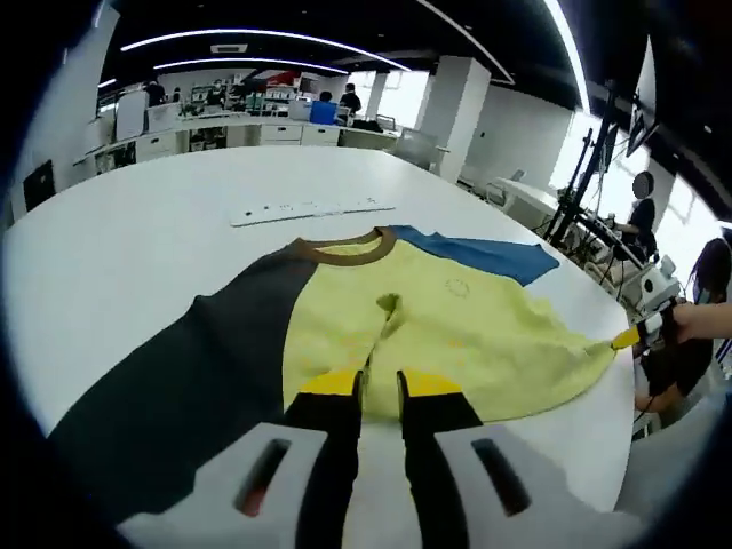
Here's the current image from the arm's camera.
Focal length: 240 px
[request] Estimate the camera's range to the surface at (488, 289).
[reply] 291 millimeters
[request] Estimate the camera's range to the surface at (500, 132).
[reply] 3904 millimeters
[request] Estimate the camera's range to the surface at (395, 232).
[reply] 342 millimeters
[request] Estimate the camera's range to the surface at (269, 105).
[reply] 4148 millimeters
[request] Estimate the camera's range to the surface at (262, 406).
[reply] 123 millimeters
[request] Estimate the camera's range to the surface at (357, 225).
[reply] 360 millimeters
